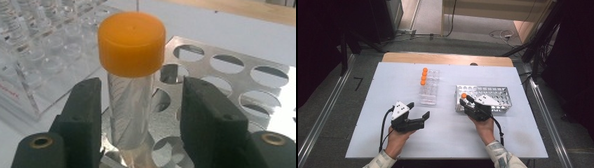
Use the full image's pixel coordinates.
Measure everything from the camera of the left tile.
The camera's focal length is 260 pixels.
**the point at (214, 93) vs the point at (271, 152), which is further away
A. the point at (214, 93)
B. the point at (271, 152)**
A. the point at (214, 93)

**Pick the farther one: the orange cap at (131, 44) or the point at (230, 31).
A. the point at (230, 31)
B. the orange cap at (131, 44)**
A. the point at (230, 31)

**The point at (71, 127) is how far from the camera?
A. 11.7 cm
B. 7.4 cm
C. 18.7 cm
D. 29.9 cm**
B. 7.4 cm

